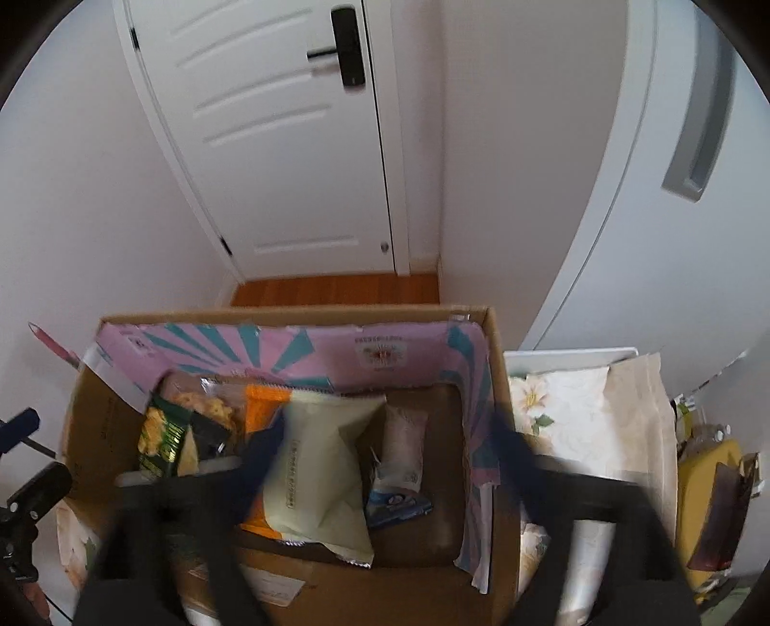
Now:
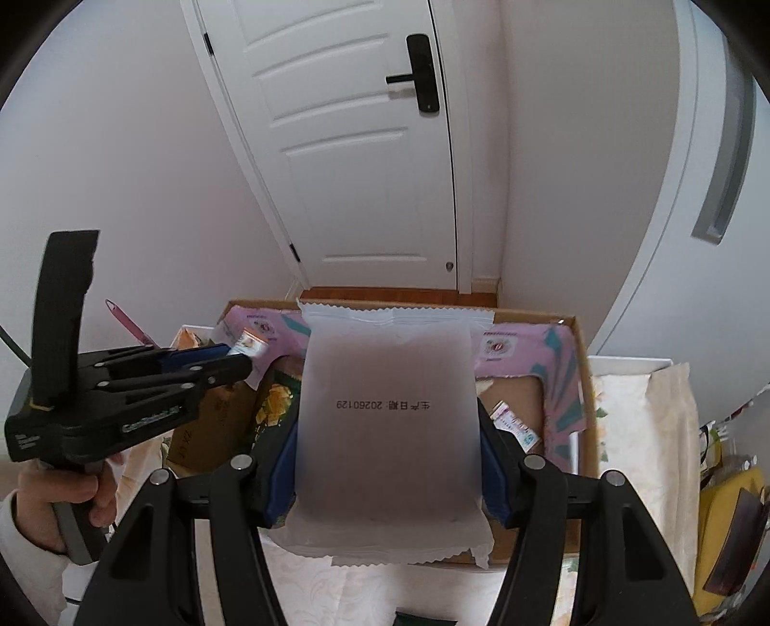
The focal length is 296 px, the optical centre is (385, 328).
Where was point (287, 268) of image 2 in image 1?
[220, 263]
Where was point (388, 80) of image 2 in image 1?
[309, 56]
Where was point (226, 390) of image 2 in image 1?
[109, 417]
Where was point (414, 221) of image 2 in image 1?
[344, 202]
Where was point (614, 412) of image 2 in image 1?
[562, 418]
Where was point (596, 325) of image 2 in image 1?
[535, 308]
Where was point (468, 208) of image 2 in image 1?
[400, 185]
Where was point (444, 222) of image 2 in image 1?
[376, 202]
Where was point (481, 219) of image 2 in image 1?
[415, 196]
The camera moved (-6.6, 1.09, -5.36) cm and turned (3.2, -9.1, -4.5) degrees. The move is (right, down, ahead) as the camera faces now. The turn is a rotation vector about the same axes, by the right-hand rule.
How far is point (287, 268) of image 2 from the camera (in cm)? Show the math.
Same point in image 1: (220, 263)
Lens distortion: too large to triangulate
Depth ≈ 139.3 cm
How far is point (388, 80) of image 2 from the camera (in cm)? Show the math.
Same point in image 1: (309, 56)
Lens distortion: too large to triangulate
Depth ≈ 62.2 cm
